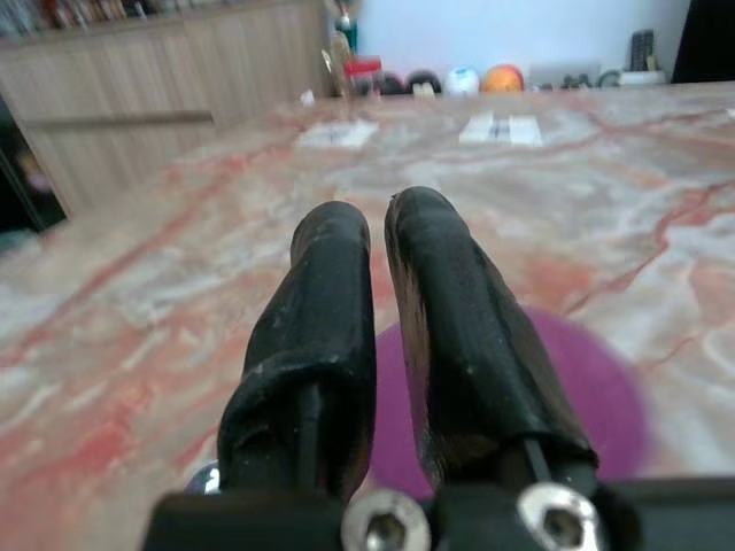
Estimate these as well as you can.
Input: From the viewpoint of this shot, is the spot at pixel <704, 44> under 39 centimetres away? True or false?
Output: false
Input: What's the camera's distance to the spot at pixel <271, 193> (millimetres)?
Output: 466
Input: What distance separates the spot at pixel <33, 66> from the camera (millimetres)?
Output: 907
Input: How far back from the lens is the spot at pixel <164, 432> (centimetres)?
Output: 22.1
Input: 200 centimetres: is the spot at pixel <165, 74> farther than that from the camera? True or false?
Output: false
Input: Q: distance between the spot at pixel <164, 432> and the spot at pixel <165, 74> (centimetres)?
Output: 78.9
